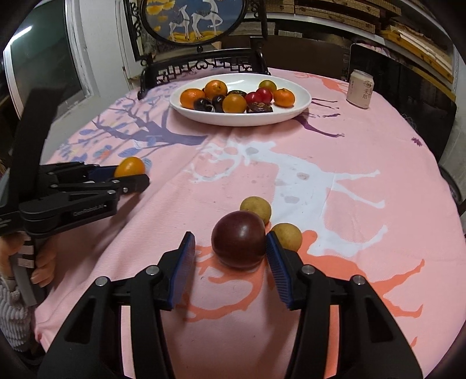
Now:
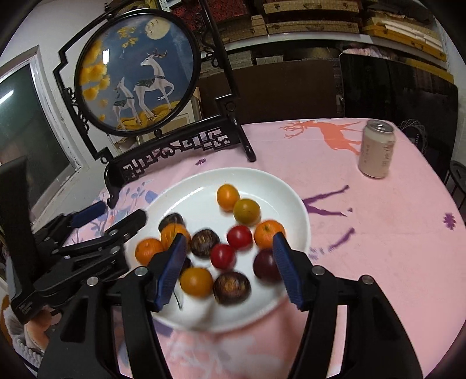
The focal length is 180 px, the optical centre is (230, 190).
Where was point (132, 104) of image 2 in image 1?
[187, 25]
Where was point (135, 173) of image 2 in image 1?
[168, 78]
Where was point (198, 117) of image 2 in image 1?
hidden
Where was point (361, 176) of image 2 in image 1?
[347, 103]
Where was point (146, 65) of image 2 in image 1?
[206, 2]
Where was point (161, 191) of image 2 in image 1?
hidden
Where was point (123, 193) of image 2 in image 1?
[153, 91]
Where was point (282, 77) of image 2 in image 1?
[298, 50]
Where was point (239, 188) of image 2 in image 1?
hidden
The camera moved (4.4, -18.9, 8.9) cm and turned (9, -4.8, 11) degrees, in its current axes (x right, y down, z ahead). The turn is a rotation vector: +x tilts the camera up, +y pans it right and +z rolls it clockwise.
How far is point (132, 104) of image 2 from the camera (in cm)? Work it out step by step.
Same point in image 1: (187, 25)
Lens distortion: too large to triangulate
Depth ≈ 32.3 cm
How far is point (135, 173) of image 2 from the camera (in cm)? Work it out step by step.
Same point in image 1: (168, 78)
Lens distortion: too large to triangulate
Depth ≈ 43.4 cm
